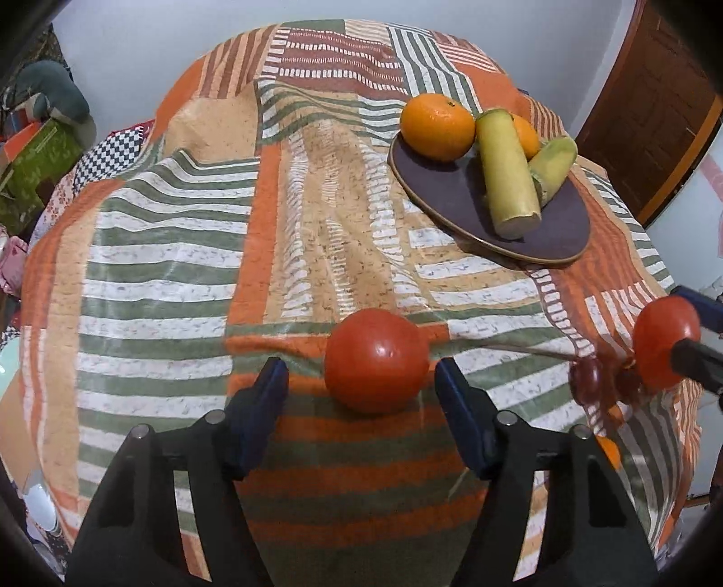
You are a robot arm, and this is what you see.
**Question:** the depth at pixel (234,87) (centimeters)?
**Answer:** 24.2cm

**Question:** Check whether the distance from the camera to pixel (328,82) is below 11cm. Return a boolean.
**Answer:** false

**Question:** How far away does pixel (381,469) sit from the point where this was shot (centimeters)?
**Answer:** 9.9cm

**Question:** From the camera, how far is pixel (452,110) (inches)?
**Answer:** 7.1in

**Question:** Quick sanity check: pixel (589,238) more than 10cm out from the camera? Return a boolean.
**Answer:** true

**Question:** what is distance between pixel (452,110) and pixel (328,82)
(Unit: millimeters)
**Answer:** 170mm

